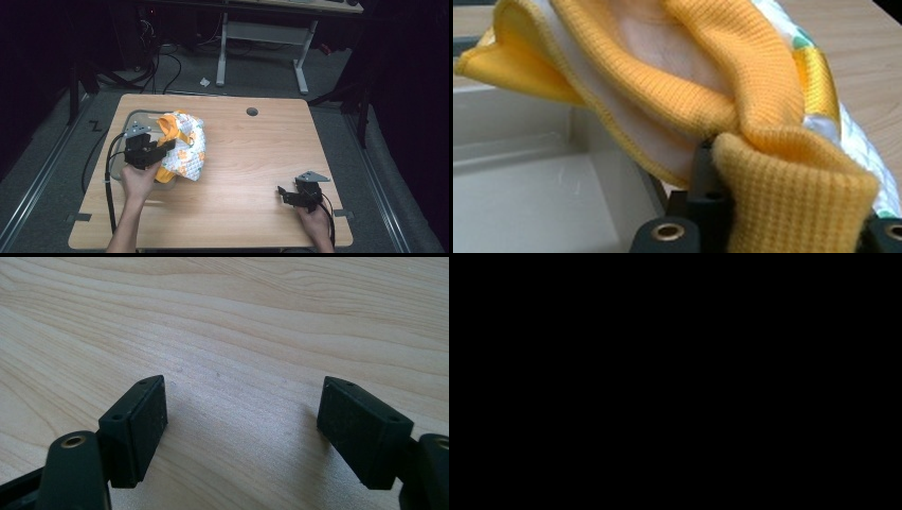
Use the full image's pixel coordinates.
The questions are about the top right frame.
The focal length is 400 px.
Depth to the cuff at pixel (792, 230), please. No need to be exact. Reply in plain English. The estimated depth of the cuff at pixel (792, 230) from the camera is 7 centimeters.
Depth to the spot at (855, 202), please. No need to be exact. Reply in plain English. The estimated depth of the spot at (855, 202) from the camera is 6 centimeters.
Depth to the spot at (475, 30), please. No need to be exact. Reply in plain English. The estimated depth of the spot at (475, 30) from the camera is 39 centimeters.
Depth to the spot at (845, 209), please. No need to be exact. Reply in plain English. The estimated depth of the spot at (845, 209) from the camera is 6 centimeters.
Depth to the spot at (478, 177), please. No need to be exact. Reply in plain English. The estimated depth of the spot at (478, 177) from the camera is 28 centimeters.
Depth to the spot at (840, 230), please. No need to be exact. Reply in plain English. The estimated depth of the spot at (840, 230) from the camera is 6 centimeters.
